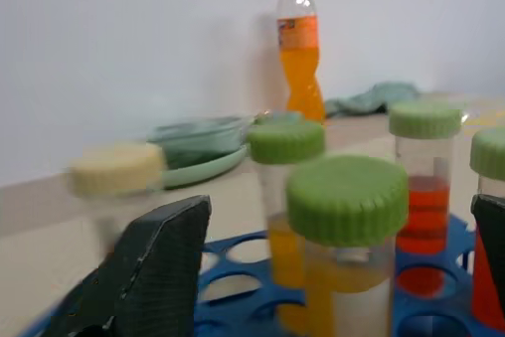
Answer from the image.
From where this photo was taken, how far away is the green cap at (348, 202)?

3.9 in

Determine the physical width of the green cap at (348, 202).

1.3 in

